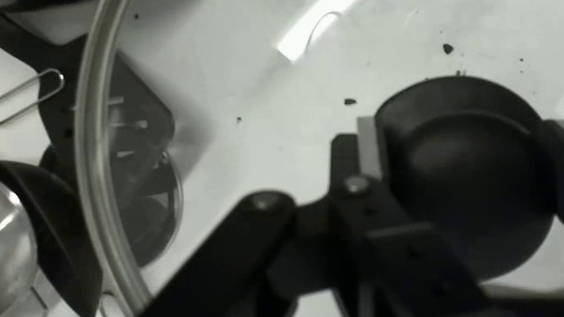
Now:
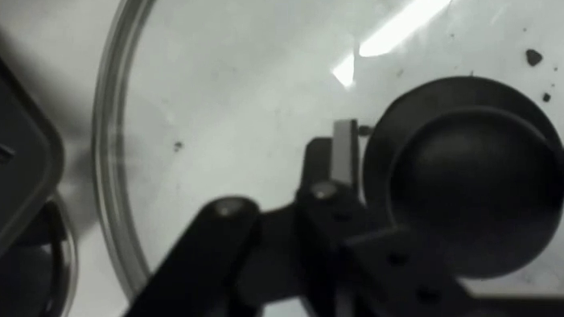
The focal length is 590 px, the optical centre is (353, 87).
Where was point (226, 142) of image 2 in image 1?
[267, 116]
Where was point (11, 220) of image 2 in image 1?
[148, 164]
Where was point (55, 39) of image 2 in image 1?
[162, 61]
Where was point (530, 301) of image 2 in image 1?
on the gripper
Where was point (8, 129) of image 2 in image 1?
[142, 113]
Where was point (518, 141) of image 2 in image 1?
moved
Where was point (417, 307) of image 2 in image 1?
on the gripper
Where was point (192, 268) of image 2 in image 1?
on the gripper
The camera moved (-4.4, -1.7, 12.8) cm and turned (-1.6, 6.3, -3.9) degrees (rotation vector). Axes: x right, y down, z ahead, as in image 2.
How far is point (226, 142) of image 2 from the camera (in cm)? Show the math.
Match in image 1: (267, 116)
Lens distortion: small
Without the rotation = (267, 116) rotated by (1.6, -6.3, 3.9) degrees = (198, 92)
Disparity in y = 92 - 142 = -50 px
Pixels from centre = 92 - 87 = 5 px
Depth = (focal length × move down - pixels from centre × move ahead) / disparity = (590 × (-1.7) - 5 × 12.8) / (-50) = (-1003 - 64) / (-50) = -1067 / (-50) = 21.3 cm
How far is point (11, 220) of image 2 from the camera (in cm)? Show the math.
Match in image 1: (148, 164)
Lens distortion: small
Without the rotation = (148, 164) rotated by (1.6, -6.3, 3.9) degrees = (68, 133)
Disparity in y = 133 - 220 = -87 px
Pixels from centre = 133 - 87 = 46 px
Depth = (focal length × move down - pixels from centre × move ahead) / disparity = (590 × (-1.7) - 46 × 12.8) / (-87) = (-1003 - 588.8) / (-87) = -1591.8 / (-87) = 18.3 cm
